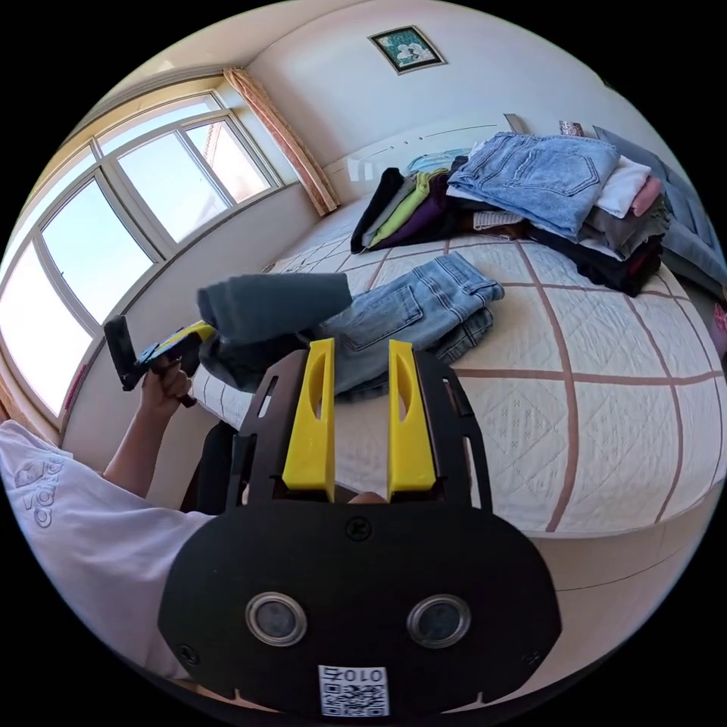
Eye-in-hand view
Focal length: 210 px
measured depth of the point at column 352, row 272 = 58.8 cm
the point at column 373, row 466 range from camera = 24.0 cm
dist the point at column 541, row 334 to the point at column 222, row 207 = 204.2 cm
